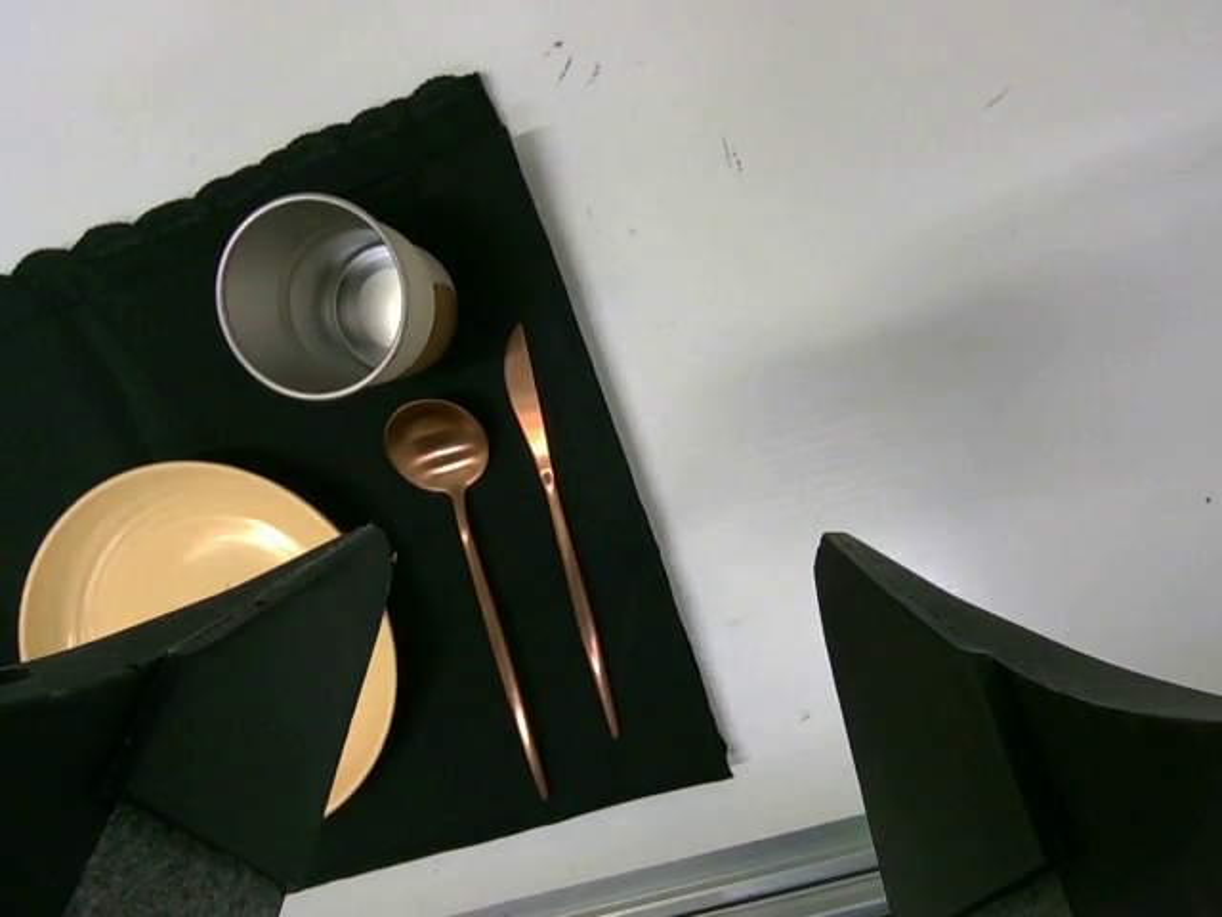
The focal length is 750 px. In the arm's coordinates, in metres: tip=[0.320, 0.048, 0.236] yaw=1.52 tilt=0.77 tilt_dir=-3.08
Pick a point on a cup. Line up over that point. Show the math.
Cup: pixel (329, 302)
Spot straight below the gripper: (669, 443)
Error right in the picture: about -0.160 m
Error up in the picture: about 0.068 m
Picture right, in the arm's axes = (cos(yaw), sin(yaw)) = (cos(1.52), sin(1.52)) = (0.051, 0.999)
Picture up, in the arm's axes = (-sin(yaw), cos(yaw)) = (-0.999, 0.051)
Move = error right * picture right + error up * picture up = -0.160 * (0.051, 0.999) + 0.068 * (-0.999, 0.051) = (-0.076, -0.156) m
Target = tip + move = (0.320, 0.048) + (-0.076, -0.156) = (0.244, -0.108) m
Distance to move = sqrt((-0.076)^2 + (-0.156)^2) = 0.174 m
Lined up already (within 0.02 m)? 0.174 >= 0.02, so no
